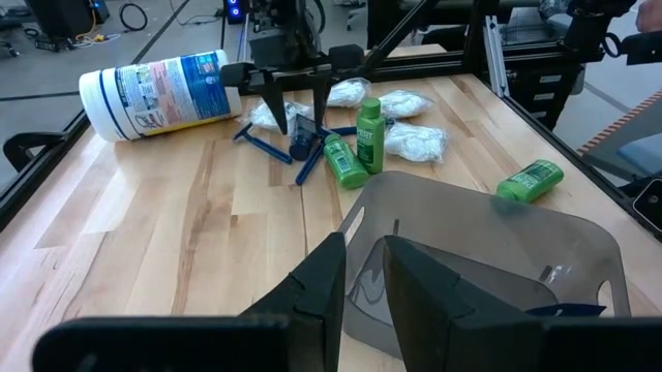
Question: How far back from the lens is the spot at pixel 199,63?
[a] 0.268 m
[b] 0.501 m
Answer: [b]

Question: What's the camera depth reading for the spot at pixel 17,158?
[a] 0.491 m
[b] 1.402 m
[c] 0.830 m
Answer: [a]

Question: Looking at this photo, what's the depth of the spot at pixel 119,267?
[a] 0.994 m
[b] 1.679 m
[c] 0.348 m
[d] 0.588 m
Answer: [c]

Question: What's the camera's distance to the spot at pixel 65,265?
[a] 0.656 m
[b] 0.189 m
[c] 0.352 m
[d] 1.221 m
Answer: [c]

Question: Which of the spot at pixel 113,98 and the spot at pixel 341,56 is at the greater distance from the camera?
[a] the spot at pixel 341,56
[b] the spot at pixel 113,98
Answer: [b]

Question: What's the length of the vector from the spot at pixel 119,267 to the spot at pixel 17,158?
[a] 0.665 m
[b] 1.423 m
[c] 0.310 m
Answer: [c]

